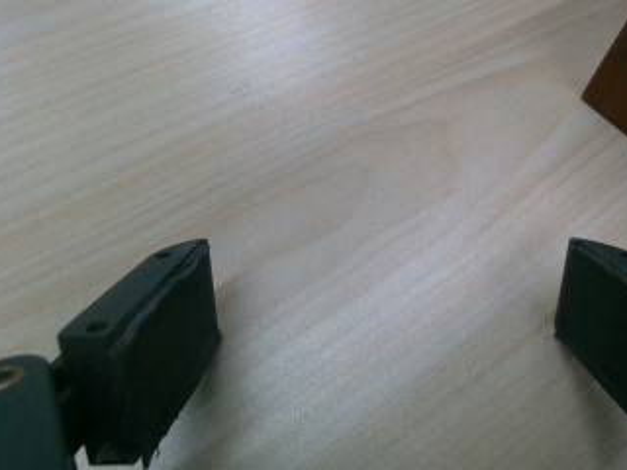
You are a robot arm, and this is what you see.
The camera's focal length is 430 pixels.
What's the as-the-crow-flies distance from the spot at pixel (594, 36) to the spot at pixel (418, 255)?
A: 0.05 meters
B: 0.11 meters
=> B
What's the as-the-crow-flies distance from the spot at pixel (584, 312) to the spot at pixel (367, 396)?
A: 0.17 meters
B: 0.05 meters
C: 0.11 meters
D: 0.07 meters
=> B
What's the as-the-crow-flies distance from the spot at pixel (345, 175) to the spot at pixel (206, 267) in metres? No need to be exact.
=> 0.06 meters.
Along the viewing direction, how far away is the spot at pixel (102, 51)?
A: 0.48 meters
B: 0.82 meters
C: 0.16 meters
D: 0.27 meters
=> C
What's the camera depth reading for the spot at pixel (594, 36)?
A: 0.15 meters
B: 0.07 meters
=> A
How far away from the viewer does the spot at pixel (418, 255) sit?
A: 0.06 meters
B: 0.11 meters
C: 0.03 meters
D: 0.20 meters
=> B
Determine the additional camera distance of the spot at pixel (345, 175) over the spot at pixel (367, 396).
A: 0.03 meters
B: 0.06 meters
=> A
